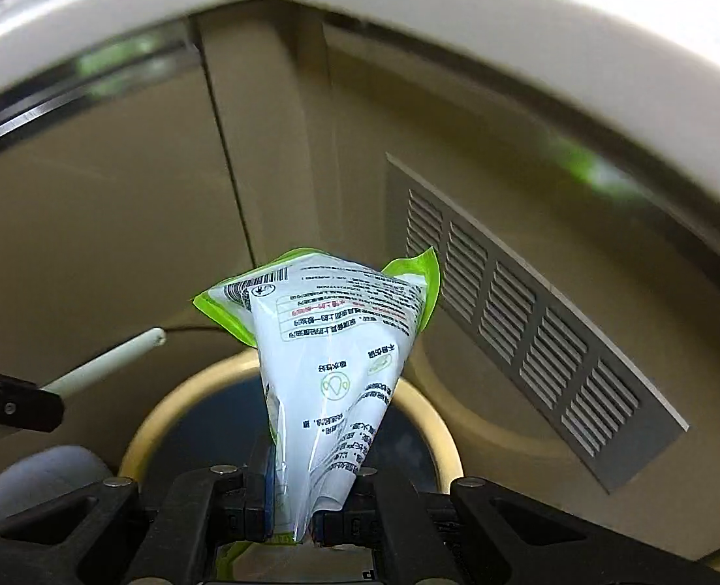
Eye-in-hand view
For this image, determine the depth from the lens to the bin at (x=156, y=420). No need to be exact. 39 cm
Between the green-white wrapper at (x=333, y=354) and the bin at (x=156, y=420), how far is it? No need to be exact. 33 cm
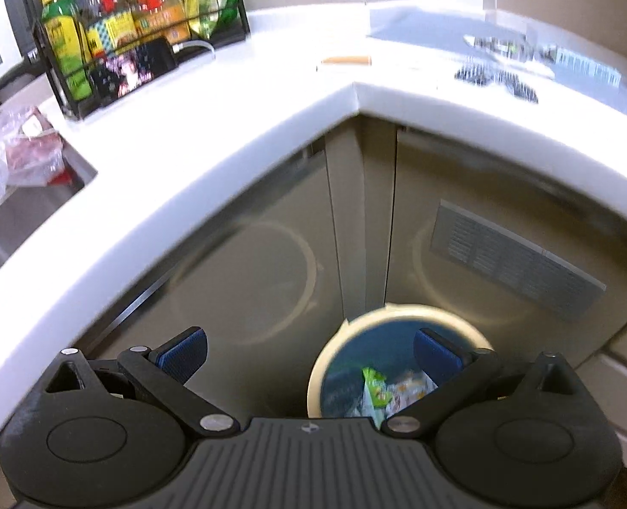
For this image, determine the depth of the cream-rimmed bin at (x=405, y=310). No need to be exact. 48 cm
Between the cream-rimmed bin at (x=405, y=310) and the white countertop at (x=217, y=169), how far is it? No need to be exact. 37 cm
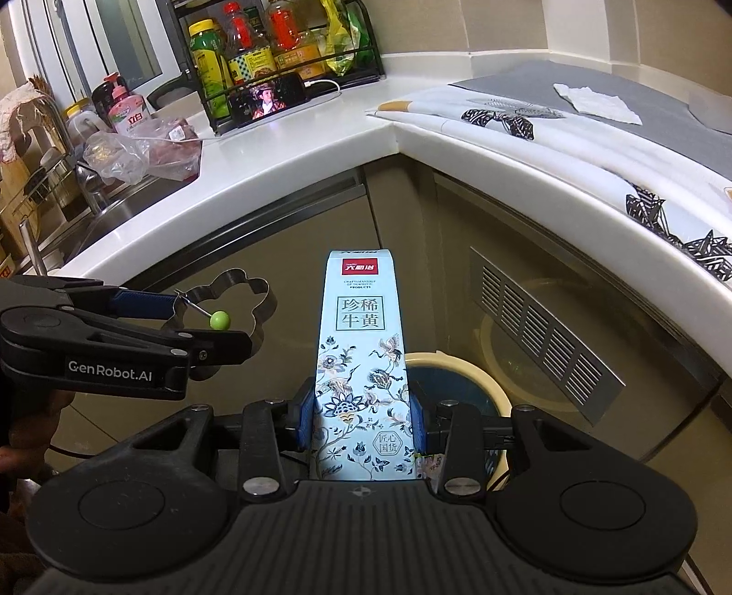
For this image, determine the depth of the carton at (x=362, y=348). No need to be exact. 14 cm
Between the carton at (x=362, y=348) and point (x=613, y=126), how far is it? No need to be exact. 36 cm
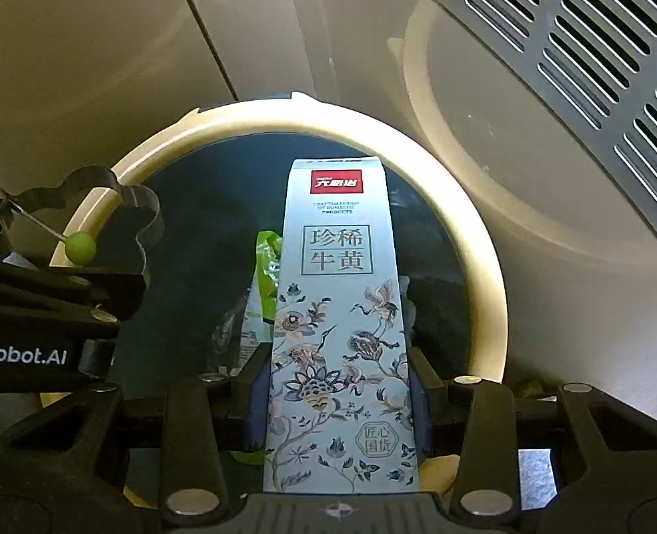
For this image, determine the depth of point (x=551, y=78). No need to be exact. 15 cm
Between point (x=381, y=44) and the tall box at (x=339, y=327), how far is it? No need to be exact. 19 cm
